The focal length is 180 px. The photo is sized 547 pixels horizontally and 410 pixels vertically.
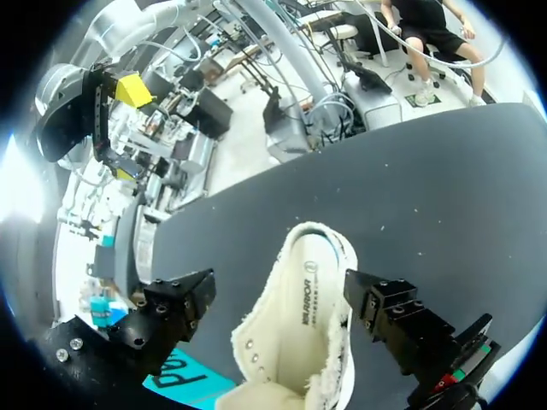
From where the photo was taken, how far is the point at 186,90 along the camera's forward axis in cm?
308.2

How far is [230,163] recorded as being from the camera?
5.598ft

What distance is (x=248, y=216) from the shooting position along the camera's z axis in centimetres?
28.9

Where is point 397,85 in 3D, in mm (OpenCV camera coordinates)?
(942, -988, 946)

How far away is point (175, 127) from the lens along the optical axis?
3.31 metres

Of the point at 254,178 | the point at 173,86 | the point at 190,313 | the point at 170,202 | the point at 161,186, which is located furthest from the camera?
the point at 161,186

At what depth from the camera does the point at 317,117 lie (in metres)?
0.89

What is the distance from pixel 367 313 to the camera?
7.1 centimetres

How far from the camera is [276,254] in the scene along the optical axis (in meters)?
0.24

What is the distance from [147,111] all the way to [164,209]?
56.94 inches

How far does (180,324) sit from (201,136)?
2.17 meters

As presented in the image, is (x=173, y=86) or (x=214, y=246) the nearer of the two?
(x=214, y=246)

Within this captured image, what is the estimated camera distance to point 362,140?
0.22 metres

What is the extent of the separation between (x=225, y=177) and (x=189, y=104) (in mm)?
1044

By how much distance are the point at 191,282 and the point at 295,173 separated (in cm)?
21.7

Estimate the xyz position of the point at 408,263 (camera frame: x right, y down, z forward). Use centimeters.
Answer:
(13.5, 5.6, 14.7)

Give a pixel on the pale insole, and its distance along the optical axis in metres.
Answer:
(309, 295), 0.164 metres

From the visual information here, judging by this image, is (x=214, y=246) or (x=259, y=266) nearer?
(x=259, y=266)
